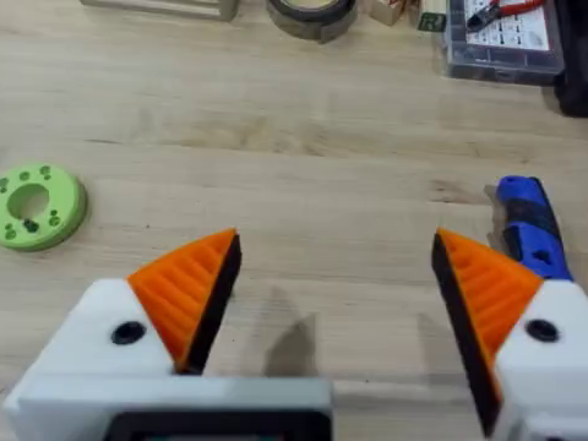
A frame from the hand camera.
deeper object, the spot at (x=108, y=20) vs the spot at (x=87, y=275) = spot at (x=108, y=20)
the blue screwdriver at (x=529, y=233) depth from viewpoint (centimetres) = 40.8
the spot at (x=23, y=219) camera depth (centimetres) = 42.3
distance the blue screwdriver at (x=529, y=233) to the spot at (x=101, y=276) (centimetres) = 40.5
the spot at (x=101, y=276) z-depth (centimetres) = 43.5
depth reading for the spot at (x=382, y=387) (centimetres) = 39.3
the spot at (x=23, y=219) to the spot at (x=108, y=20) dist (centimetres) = 27.6
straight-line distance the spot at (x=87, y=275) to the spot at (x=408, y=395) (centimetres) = 31.4
